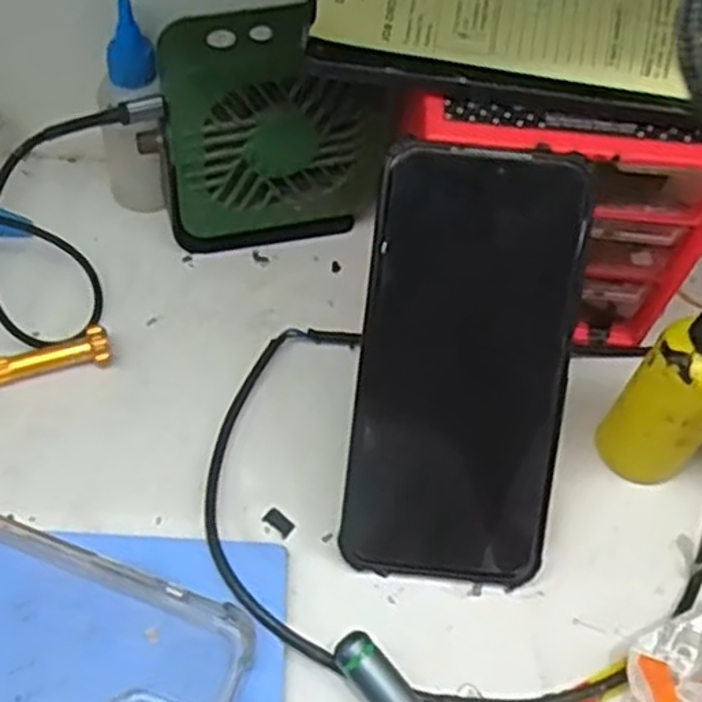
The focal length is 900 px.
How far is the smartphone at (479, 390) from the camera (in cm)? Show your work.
Opposite edges: (491, 149), (439, 578)
Real size across the view ≈ 16.2 cm
Apparent size = √((491 - 439)² + (578 - 149)²) = 432 px
Distance from the camera = focal length × real size / apparent size = 900 × 16.2 / 432 = 33.8 cm
